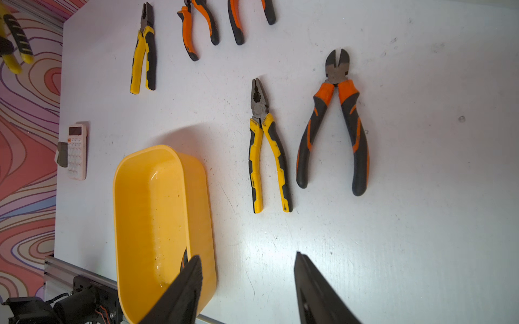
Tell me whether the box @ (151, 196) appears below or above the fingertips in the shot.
above

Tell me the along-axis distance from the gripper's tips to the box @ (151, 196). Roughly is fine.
approximately 23 cm

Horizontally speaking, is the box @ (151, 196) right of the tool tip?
no

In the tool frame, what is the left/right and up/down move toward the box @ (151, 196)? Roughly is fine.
left: 20 cm, down: 13 cm

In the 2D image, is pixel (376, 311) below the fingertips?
yes

